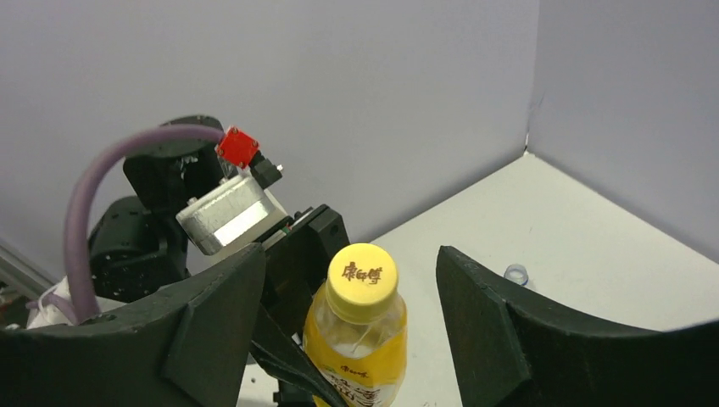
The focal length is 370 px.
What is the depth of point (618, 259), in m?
0.72
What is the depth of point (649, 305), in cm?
64.4
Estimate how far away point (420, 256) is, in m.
0.83
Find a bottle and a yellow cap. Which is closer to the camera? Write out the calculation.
Bottle: pixel (360, 366), depth ≈ 19.4 cm
Yellow cap: pixel (363, 275), depth ≈ 15.8 cm
Depths: 15.8 < 19.4
Closer: yellow cap
